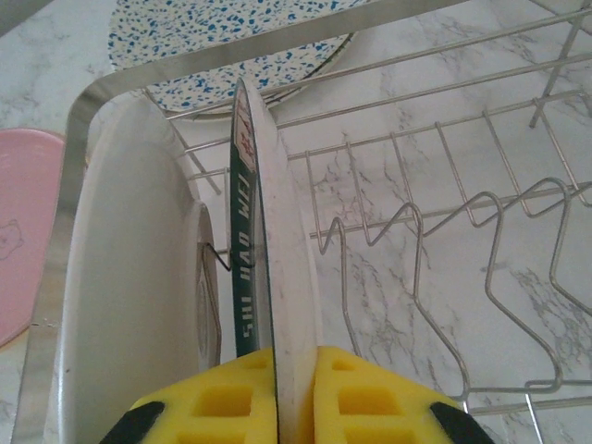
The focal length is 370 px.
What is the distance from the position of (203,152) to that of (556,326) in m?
0.276

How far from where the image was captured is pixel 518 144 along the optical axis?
248 mm

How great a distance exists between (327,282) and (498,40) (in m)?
0.231

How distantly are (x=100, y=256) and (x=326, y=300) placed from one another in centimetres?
17.6

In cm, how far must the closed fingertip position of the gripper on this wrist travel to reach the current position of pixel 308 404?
2.5

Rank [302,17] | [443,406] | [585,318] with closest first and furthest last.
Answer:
[443,406] < [585,318] < [302,17]

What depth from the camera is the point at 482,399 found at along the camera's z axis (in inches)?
8.02

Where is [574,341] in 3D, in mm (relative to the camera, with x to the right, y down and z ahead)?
(157, 66, 203)

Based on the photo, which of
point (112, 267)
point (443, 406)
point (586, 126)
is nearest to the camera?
point (443, 406)

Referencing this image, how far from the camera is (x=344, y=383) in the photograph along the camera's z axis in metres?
0.071

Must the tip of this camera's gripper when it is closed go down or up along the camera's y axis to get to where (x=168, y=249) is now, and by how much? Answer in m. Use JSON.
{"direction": "up", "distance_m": 0.028}

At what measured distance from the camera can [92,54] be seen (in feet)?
1.266

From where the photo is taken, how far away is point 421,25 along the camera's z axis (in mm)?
302

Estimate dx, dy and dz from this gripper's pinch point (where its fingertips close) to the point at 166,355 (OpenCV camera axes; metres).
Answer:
(-0.037, 0.001, 0.011)

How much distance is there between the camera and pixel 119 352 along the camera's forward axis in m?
0.084

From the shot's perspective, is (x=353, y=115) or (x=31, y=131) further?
(x=31, y=131)

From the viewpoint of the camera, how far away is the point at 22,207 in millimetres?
311

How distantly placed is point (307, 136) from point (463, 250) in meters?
0.143

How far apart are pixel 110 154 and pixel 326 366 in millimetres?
76

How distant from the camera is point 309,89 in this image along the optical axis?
0.997 ft

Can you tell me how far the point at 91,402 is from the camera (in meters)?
0.074

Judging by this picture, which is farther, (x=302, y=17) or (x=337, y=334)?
(x=302, y=17)

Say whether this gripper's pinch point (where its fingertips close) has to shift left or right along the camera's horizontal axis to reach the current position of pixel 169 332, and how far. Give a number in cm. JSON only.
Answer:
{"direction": "left", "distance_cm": 3.8}

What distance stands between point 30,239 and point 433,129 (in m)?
0.333

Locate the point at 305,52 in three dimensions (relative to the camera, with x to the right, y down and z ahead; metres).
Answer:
(0.008, -0.142, 0.298)

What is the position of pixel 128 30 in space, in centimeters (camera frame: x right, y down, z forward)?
(-16.5, -19.2, 35.6)
